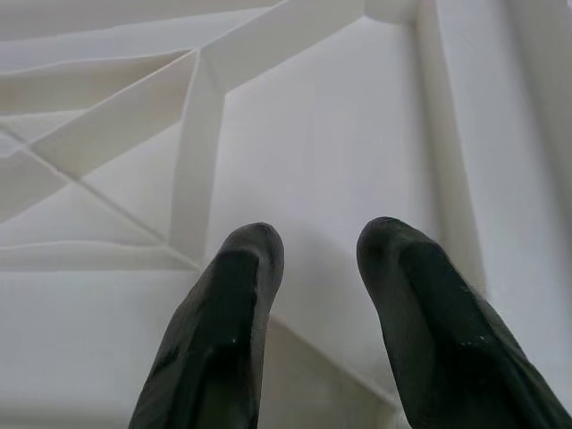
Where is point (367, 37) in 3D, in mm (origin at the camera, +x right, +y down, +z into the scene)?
(39, -88, 181)

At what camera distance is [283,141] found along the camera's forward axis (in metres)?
0.163

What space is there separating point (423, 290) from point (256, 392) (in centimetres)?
3.6

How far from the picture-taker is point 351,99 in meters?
0.167

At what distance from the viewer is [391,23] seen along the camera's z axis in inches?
7.16

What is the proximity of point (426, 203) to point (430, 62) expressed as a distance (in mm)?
71

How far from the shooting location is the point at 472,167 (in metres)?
0.131

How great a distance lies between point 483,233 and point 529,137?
4.6 cm

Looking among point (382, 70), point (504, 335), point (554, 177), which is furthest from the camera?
point (382, 70)

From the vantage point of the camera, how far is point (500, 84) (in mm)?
146

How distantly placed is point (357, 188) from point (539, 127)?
0.070 meters

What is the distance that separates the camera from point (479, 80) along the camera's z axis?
0.148 meters

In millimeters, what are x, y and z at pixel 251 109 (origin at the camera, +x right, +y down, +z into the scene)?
(-18, -49, 173)

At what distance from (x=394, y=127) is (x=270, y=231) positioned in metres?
0.085

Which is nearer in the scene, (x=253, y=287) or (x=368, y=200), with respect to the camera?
(x=253, y=287)

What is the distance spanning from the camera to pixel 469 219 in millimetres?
122

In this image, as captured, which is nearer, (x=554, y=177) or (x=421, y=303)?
(x=421, y=303)

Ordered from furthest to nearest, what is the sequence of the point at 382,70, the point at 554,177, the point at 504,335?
the point at 382,70 → the point at 554,177 → the point at 504,335

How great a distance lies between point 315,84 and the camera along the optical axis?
0.174 meters

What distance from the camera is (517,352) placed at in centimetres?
6.0

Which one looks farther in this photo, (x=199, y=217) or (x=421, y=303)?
(x=199, y=217)

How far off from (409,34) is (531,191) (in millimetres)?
98

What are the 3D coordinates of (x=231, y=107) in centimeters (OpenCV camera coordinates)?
(-2.8, -5.0, 17.5)
